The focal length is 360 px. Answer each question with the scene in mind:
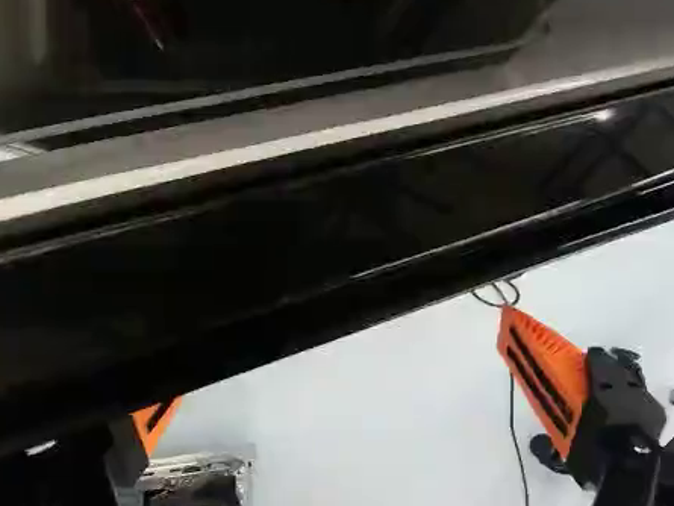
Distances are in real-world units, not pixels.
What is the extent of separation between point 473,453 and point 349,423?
0.392 m

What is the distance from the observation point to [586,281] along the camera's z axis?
106.0 cm

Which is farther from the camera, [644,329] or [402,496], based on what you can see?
[644,329]

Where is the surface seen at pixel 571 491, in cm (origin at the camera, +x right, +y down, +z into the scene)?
(73.8, 74.9, 112.7)

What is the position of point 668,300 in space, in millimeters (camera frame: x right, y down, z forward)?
(1095, 158, 1141)

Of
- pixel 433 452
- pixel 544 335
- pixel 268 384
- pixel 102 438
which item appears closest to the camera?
pixel 102 438

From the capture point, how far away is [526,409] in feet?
3.473

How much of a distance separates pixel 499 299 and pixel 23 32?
3.441ft

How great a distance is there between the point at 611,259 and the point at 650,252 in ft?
0.538

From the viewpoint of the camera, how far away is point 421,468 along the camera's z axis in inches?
39.12

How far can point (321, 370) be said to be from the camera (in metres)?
0.900

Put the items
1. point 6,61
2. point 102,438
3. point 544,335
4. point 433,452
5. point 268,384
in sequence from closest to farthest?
point 102,438
point 544,335
point 6,61
point 268,384
point 433,452

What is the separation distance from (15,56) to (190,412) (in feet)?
2.487

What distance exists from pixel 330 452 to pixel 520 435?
570mm

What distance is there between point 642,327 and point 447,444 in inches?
29.47

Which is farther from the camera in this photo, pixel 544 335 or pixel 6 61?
pixel 6 61

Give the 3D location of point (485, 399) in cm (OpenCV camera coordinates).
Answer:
(41.9, 41.1, 102.1)

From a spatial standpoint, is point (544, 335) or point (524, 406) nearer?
point (544, 335)

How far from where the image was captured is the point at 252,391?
0.868 m

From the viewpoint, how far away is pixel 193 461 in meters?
0.800

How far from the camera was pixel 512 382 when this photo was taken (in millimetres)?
1038

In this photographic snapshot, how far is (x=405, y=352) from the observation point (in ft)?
3.112

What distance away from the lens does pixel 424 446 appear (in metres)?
0.989
